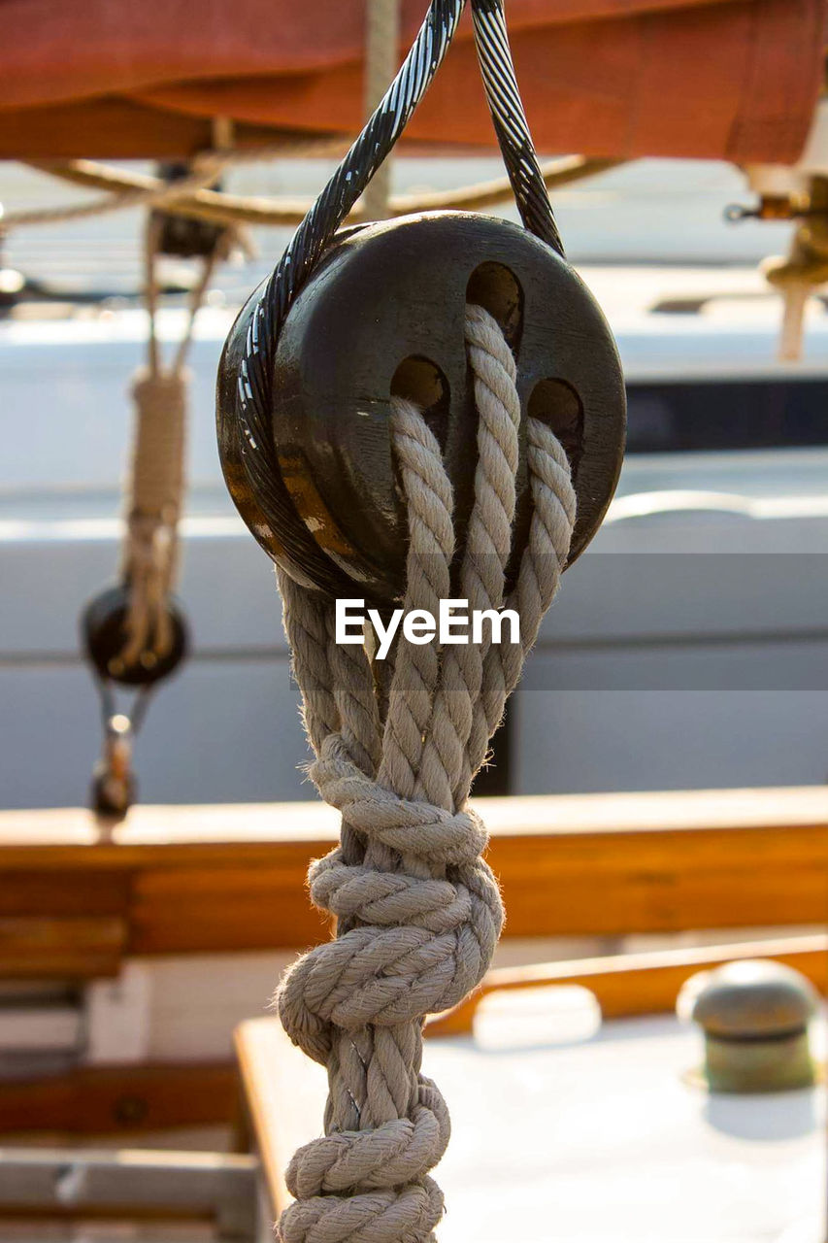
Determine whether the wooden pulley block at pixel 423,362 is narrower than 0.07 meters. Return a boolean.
false
